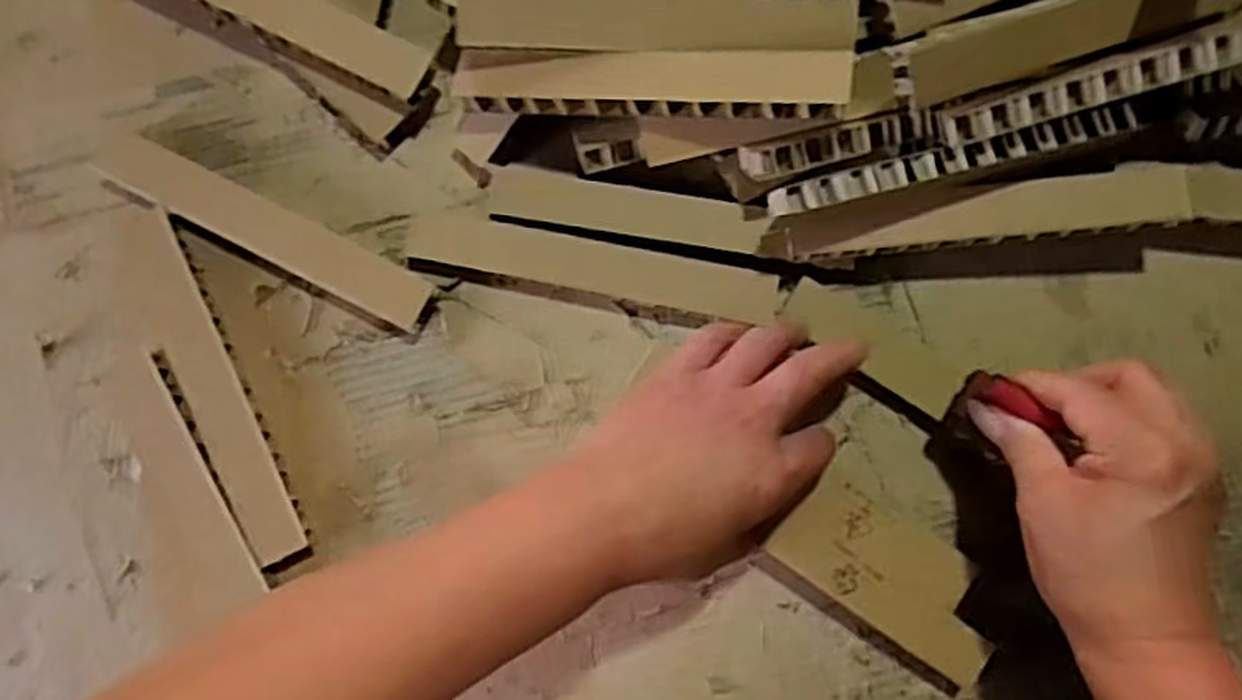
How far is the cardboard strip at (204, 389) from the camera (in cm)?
48.3
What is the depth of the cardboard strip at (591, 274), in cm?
48.7
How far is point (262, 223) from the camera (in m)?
0.485
